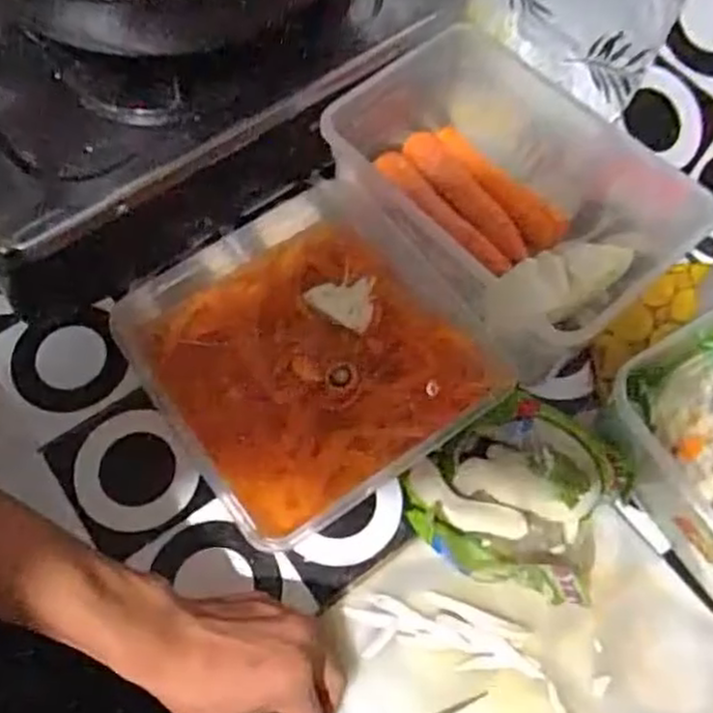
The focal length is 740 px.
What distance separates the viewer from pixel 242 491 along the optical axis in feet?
1.503

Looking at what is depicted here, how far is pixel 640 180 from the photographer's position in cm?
56.2

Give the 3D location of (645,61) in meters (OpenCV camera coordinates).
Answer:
(0.211, -0.217, 0.559)

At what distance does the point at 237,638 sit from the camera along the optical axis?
38.6 cm

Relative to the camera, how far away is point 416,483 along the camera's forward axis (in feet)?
1.576

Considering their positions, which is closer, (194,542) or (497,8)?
(194,542)

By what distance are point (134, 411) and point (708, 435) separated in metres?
0.381

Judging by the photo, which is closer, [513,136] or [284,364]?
[284,364]

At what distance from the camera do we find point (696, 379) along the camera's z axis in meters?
0.487

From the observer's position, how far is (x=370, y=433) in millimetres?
476

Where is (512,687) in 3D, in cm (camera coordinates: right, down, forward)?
(9.2, 19.7, 44.4)

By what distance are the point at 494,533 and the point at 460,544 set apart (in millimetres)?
23

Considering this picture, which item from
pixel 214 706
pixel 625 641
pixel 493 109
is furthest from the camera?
pixel 493 109

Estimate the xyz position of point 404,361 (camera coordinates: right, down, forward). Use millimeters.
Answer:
(31, 4, 495)

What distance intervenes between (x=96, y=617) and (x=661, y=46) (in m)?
0.526

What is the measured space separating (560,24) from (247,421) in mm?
412

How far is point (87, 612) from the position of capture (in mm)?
354

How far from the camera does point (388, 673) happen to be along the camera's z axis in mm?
449

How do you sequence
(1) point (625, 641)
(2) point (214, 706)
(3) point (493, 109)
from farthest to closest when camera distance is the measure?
(3) point (493, 109)
(1) point (625, 641)
(2) point (214, 706)

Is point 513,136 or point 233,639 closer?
point 233,639

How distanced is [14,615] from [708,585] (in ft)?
1.333

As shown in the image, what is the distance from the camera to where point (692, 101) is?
552 millimetres

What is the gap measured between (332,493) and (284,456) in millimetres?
40
